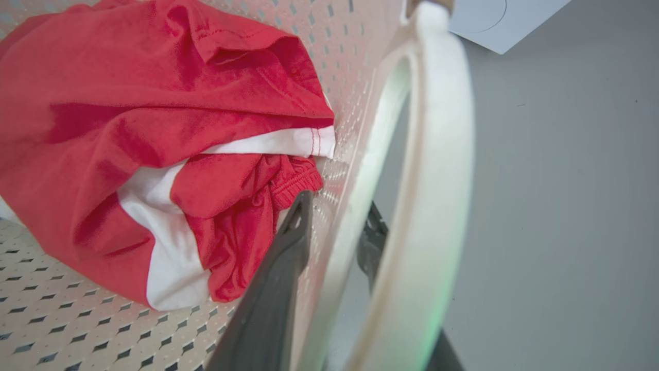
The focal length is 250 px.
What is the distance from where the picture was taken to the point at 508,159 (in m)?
0.24
